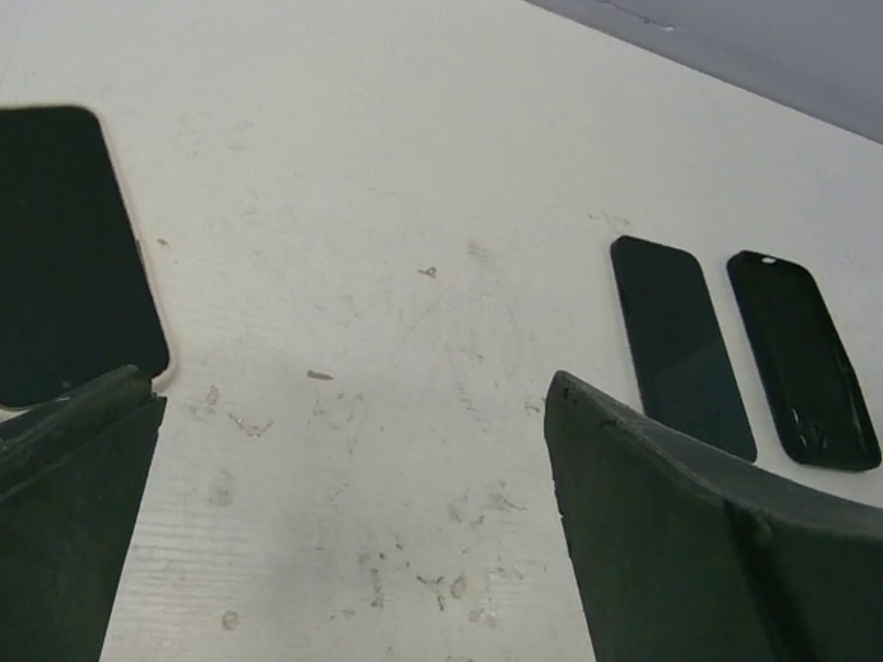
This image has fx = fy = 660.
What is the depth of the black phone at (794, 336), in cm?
45.3
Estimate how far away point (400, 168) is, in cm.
39.0
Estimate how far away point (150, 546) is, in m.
0.250
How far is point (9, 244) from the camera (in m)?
0.272
